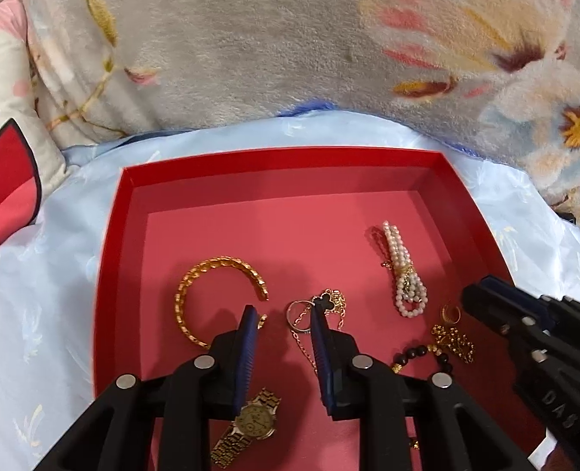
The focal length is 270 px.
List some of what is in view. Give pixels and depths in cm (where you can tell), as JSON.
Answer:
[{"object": "pearl bracelet", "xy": [401, 264]}, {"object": "pale blue satin bedspread", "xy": [25, 307]}, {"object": "grey floral fleece blanket", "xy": [239, 50], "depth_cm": 17.7}, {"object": "small ring", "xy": [298, 314]}, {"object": "gold cuff bracelet", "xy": [196, 299]}, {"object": "shallow red box", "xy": [110, 264], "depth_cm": 11.7}]

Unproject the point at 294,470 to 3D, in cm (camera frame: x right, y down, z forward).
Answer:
(0.4, 13.0, 10.3)

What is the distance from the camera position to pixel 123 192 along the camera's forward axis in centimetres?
14.0

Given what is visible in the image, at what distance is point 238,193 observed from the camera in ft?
0.62

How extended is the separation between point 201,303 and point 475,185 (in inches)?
10.35

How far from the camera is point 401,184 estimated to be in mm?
212

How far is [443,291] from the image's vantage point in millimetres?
173

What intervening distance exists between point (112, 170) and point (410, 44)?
28.0cm

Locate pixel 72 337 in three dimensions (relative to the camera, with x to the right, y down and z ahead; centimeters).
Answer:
(-14.9, 6.9, 12.5)

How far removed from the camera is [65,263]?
0.15 meters

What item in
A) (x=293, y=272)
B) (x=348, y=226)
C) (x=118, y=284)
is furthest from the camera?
(x=348, y=226)

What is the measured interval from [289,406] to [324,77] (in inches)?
9.63

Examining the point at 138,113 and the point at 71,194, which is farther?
the point at 138,113

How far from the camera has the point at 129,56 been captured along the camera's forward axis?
16.9 cm

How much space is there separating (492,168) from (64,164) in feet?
1.57

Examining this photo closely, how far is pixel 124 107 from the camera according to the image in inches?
8.66

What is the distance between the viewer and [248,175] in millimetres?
176

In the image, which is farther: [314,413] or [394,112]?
[394,112]
